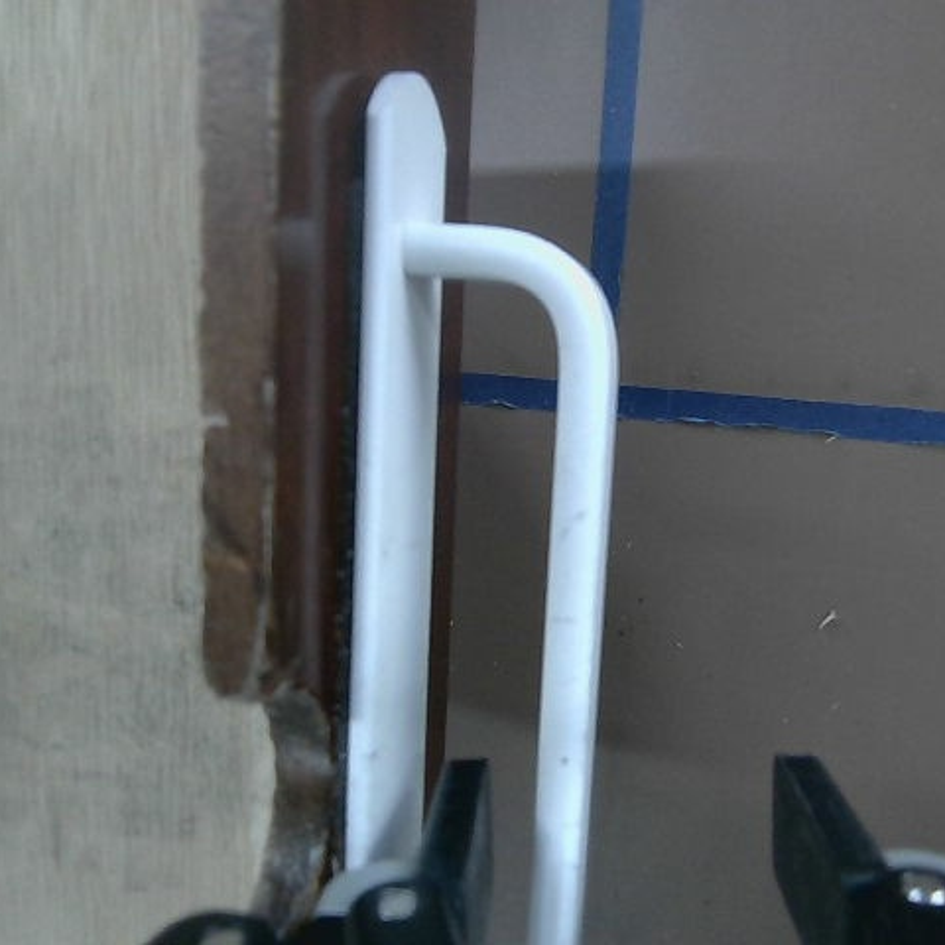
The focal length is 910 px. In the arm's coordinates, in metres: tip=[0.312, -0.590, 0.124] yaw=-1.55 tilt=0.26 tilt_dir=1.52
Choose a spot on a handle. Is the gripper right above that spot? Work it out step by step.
Handle: pixel (414, 251)
Spot straight below the gripper: (705, 634)
Error right in the picture: about -0.025 m
Error up in the picture: about 0.094 m
Picture right, in the arm's axes = (cos(yaw), sin(yaw)) = (cos(-1.55), sin(-1.55)) = (0.021, -1.000)
Picture up, in the arm's axes = (-sin(yaw), cos(yaw)) = (1.000, 0.021)
Move = error right * picture right + error up * picture up = -0.025 * (0.021, -1.000) + 0.094 * (1.000, 0.021) = (0.093, 0.027) m
Target = tip + move = (0.312, -0.590) + (0.093, 0.027) = (0.405, -0.563) m
Length of the move = sqrt(0.093^2 + 0.027^2) = 0.097 m
Lined up (within 0.02 m)? 0.097 >= 0.02, so no
